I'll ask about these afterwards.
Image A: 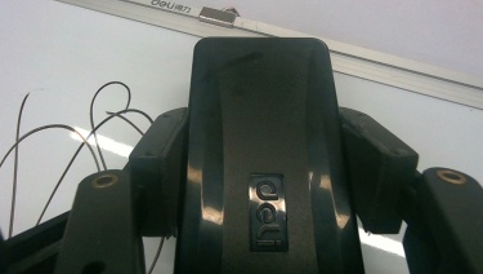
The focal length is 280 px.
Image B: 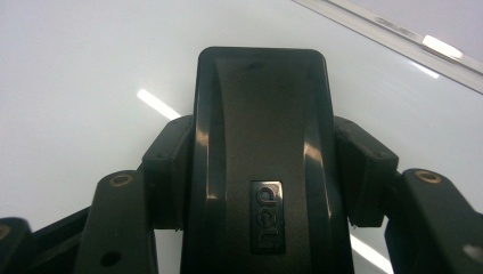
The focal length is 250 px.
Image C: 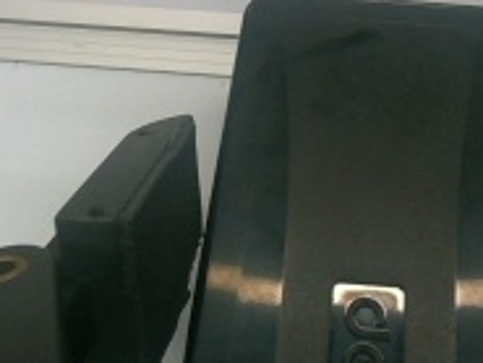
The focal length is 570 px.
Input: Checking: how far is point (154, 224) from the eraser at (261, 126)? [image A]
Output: about 4.0 cm
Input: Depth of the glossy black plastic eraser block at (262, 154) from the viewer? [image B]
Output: about 7.9 cm
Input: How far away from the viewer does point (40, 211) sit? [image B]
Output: about 10.2 cm
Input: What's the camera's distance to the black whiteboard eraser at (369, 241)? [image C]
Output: about 7.7 cm
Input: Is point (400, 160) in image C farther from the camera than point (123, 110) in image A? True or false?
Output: false
